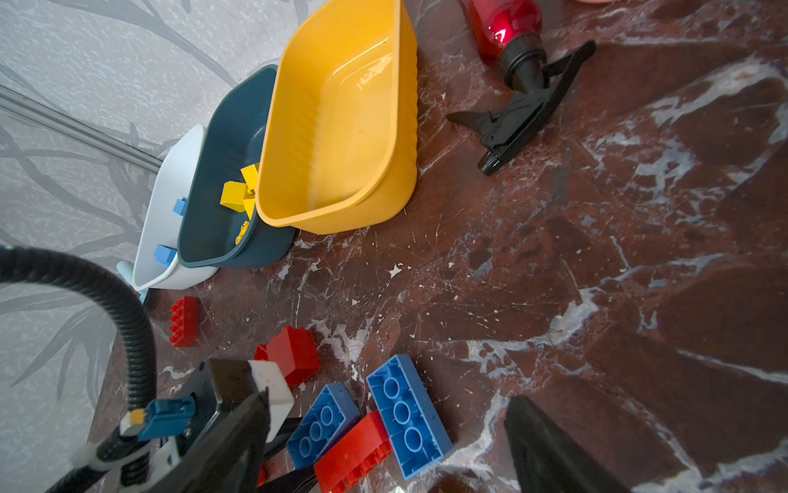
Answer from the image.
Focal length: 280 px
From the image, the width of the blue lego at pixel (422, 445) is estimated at 0.036 m.
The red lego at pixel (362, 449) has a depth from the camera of 0.187 m.
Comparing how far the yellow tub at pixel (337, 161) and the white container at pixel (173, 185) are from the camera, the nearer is the yellow tub.
